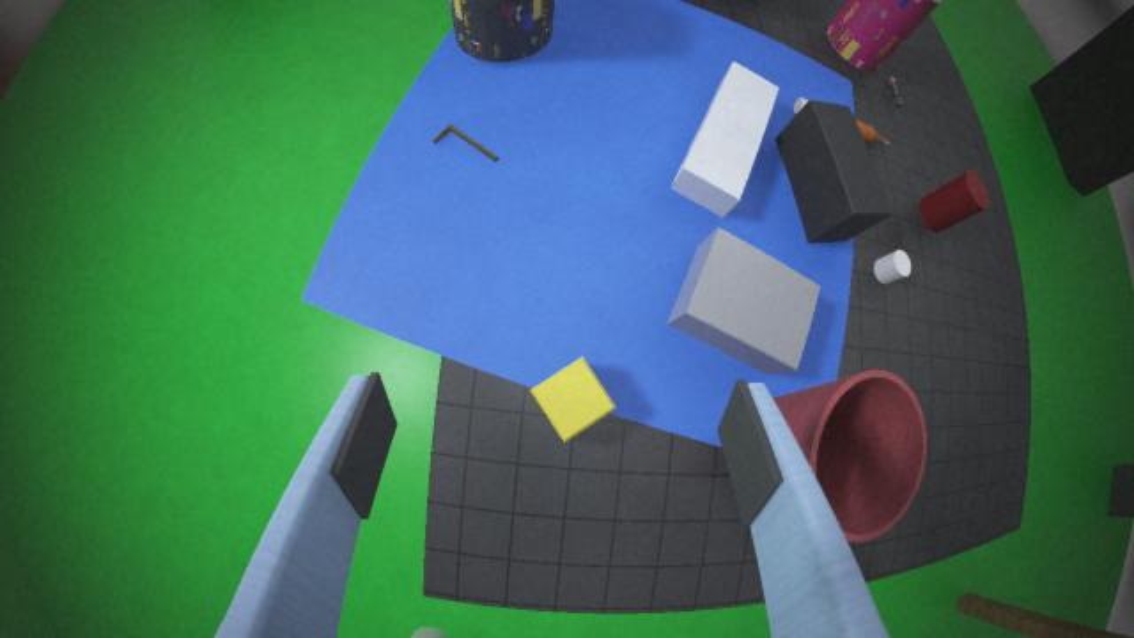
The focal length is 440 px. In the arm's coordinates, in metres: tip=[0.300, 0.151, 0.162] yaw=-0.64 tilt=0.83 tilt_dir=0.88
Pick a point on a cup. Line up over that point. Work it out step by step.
Cup: pixel (862, 447)
Where the gripper would land if lowered vertically: (544, 403)
Offset right in the image ≈ 0.160 m
Offset up in the image ≈ -0.027 m
Image right, in the arm's axes = (cos(yaw), sin(yaw)) = (cos(-0.64), sin(-0.64)) = (0.802, -0.597)
Image up, in the arm's axes = (-sin(yaw), cos(yaw)) = (0.597, 0.802)
Move = offset right * image right + offset up * image up = 0.160 * (0.802, -0.597) + (-0.027) * (0.597, 0.802) = (0.112, -0.117) m
Goal = tip + move = (0.300, 0.151) + (0.112, -0.117) = (0.412, 0.034) m
Distance to move = sqrt(0.112^2 + (-0.117)^2) = 0.162 m
Lined up already (within 0.02 m)? 0.162 >= 0.02, so no
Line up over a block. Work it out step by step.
Block: pixel (573, 399)
Where the gripper would land if lowered vertically: (544, 403)
Offset right in the image ≈ 0.014 m
Offset up in the image ≈ 0.002 m
Image right, in the arm's axes = (cos(yaw), sin(yaw)) = (cos(-0.64), sin(-0.64)) = (0.802, -0.597)
Image up, in the arm's axes = (-sin(yaw), cos(yaw)) = (0.597, 0.802)
Move = offset right * image right + offset up * image up = 0.014 * (0.802, -0.597) + 0.002 * (0.597, 0.802) = (0.012, -0.007) m
Goal = tip + move = (0.300, 0.151) + (0.012, -0.007) = (0.312, 0.144) m
Distance to move = sqrt(0.012^2 + (-0.007)^2) = 0.014 m
Lined up already (within 0.02 m)? 0.014 < 0.02, so yes
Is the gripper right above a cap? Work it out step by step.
Cap: pixel (892, 266)
Where the gripper would land if lowered vertically: (544, 403)
Offset right in the image ≈ 0.243 m
Offset up in the image ≈ 0.090 m
Image right, in the arm's axes = (cos(yaw), sin(yaw)) = (cos(-0.64), sin(-0.64)) = (0.802, -0.597)
Image up, in the arm's axes = (-sin(yaw), cos(yaw)) = (0.597, 0.802)
Move = offset right * image right + offset up * image up = 0.243 * (0.802, -0.597) + 0.090 * (0.597, 0.802) = (0.249, -0.073) m
Goal = tip + move = (0.300, 0.151) + (0.249, -0.073) = (0.549, 0.078) m
Distance to move = sqrt(0.249^2 + (-0.073)^2) = 0.259 m
Lined up (within 0.02 m)? 0.259 >= 0.02, so no
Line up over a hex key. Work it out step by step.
Hex key: pixel (465, 139)
Where the gripper would land if lowered vertically: (544, 403)
Offset right in the image ≈ -0.056 m
Offset up in the image ≈ 0.163 m
Image right, in the arm's axes = (cos(yaw), sin(yaw)) = (cos(-0.64), sin(-0.64)) = (0.802, -0.597)
Image up, in the arm's axes = (-sin(yaw), cos(yaw)) = (0.597, 0.802)
Move = offset right * image right + offset up * image up = -0.056 * (0.802, -0.597) + 0.163 * (0.597, 0.802) = (0.052, 0.164) m
Goal = tip + move = (0.300, 0.151) + (0.052, 0.164) = (0.352, 0.315) m
Distance to move = sqrt(0.052^2 + 0.164^2) = 0.172 m
Lined up already (within 0.02 m)? 0.172 >= 0.02, so no
